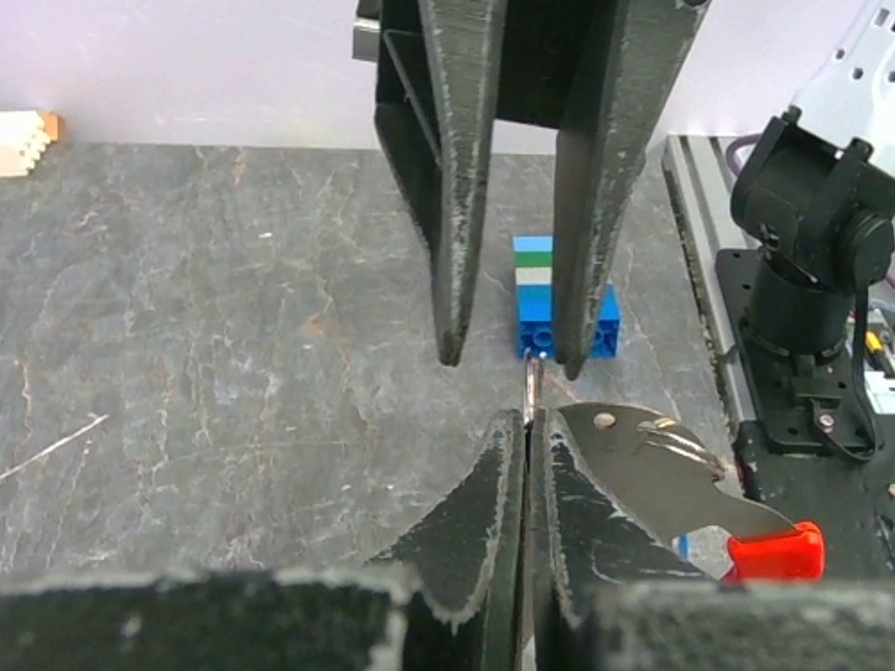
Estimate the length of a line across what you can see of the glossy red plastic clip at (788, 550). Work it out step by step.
True span ≈ 2.0 cm
Opposite edges: (729, 550), (824, 550)
Span in the image = 824 − 729 = 95 px
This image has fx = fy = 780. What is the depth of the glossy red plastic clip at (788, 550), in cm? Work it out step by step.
Depth = focal length × true span ÷ span in the image = 780 × 2.0 ÷ 95 = 16.4 cm
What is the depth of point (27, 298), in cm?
53.5
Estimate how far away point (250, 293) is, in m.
0.548
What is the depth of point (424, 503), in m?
0.415
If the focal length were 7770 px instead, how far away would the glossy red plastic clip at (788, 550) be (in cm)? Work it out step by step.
Depth = focal length × true span ÷ span in the image = 7770 × 2.0 ÷ 95 = 163.6 cm
